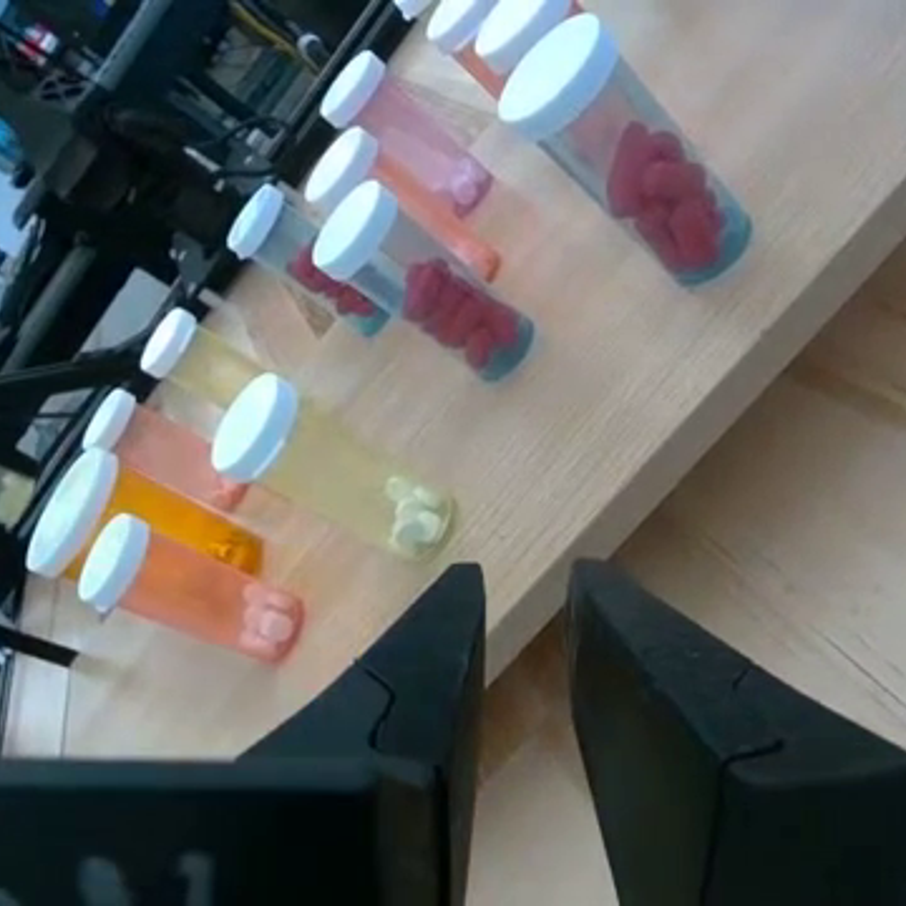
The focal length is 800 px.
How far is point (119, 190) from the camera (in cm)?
62.9
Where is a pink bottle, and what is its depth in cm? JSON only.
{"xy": [368, 101], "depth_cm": 26.9}
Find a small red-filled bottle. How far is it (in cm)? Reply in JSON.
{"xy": [149, 577], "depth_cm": 23.3}
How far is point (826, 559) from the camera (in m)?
0.184
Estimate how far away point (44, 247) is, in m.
1.008
